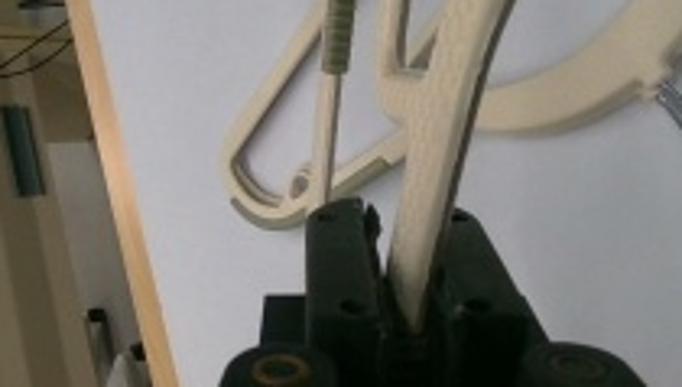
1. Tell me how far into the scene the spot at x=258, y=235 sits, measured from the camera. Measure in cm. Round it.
Estimated at 38 centimetres.
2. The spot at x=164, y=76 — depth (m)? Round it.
It's 0.45 metres away.
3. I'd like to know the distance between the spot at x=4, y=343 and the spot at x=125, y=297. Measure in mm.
It comes to 661 millimetres.
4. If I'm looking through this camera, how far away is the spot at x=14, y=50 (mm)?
Roughly 1587 millimetres from the viewpoint.
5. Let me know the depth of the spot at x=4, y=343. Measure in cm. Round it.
Looks like 134 centimetres.
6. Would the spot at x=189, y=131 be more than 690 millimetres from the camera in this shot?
No.
